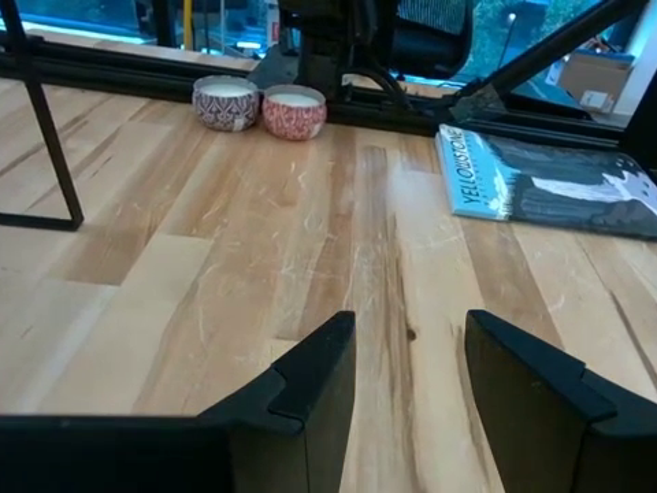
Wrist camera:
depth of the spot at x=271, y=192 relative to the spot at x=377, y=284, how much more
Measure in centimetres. Close to 7.7 centimeters.
